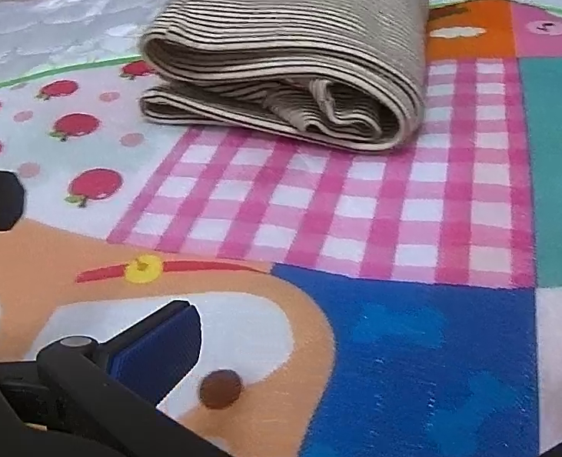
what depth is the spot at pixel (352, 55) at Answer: 265 millimetres
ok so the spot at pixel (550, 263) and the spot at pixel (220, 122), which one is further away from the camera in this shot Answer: the spot at pixel (220, 122)
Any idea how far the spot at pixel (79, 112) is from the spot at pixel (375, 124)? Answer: 190 millimetres
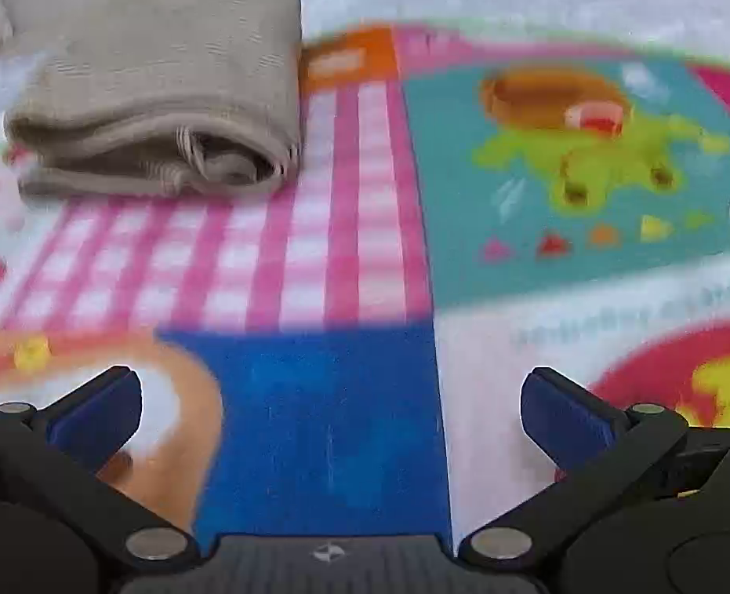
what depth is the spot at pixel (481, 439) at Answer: 177 millimetres
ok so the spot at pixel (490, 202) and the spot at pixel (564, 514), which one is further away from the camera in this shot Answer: the spot at pixel (490, 202)
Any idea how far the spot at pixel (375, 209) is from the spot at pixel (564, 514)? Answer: 212 millimetres
